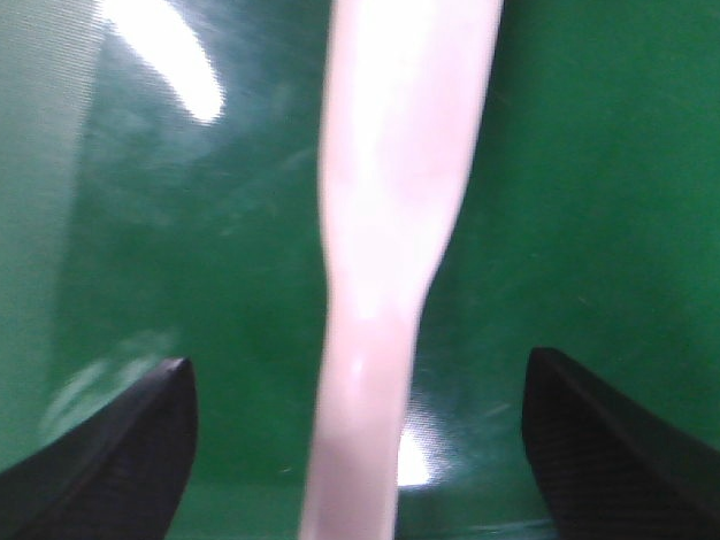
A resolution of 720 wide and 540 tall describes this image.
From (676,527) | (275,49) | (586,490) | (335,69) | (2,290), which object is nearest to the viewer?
(676,527)

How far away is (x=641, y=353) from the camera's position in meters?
0.223

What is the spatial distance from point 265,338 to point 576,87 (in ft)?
0.472

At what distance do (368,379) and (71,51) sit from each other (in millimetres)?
146

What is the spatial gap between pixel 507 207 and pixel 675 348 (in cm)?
8.9

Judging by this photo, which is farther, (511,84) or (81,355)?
(81,355)

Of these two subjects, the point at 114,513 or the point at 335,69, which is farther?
the point at 335,69

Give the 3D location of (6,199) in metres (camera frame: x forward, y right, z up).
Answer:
(0.200, -0.125, 0.025)

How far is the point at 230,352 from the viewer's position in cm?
21.9

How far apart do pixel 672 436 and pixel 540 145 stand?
0.136 metres

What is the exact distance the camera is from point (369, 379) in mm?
153

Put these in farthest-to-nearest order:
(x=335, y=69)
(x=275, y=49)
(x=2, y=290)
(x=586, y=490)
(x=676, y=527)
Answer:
(x=2, y=290), (x=275, y=49), (x=335, y=69), (x=586, y=490), (x=676, y=527)

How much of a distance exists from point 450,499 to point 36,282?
18.3 cm

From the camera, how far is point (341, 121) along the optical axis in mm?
146

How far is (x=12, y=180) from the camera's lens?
19.9 centimetres

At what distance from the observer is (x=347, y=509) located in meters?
0.155

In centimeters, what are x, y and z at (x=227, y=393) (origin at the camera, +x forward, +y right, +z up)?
(22.4, -5.2, -4.8)

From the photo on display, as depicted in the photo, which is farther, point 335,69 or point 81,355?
point 81,355

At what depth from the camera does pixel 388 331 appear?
152 mm

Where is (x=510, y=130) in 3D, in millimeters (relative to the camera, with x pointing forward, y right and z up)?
(198, 52, 49)

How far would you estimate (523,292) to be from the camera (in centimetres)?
21.5

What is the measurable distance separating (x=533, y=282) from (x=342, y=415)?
98 mm

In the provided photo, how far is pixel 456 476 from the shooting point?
0.775 feet
